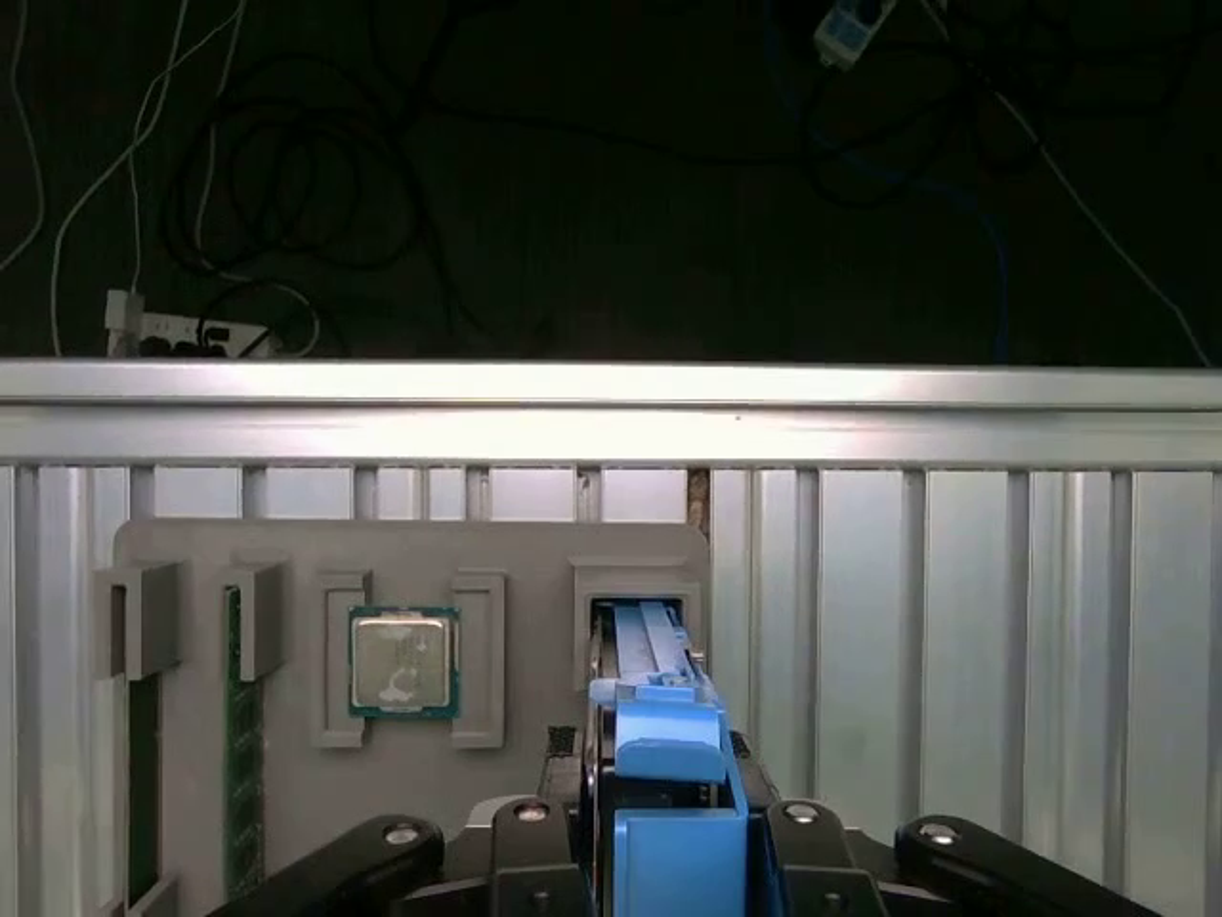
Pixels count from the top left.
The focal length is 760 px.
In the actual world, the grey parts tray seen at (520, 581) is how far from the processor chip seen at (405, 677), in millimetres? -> 49
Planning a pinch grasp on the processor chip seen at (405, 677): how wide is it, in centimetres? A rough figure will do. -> 3
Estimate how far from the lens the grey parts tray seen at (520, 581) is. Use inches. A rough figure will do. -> 10
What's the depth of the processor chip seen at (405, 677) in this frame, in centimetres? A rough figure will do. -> 25
